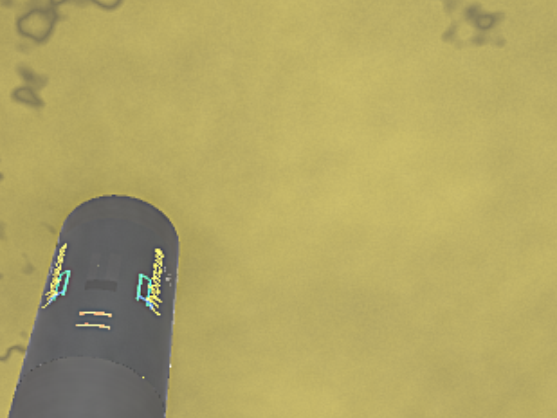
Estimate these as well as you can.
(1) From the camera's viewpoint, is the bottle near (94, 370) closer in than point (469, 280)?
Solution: yes
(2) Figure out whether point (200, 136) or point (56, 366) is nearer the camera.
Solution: point (56, 366)
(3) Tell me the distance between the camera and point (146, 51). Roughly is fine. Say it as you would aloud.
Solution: two hundred eighty-three millimetres
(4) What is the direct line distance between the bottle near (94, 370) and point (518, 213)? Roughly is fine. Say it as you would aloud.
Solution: one hundred sixty-four millimetres
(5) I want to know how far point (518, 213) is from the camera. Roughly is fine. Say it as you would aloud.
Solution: three hundred twenty-five millimetres
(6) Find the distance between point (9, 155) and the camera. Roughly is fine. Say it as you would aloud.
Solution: three hundred two millimetres
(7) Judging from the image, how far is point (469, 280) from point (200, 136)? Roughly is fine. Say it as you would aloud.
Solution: one hundred sixteen millimetres
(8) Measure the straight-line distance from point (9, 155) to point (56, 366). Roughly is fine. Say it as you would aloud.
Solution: ninety-three millimetres
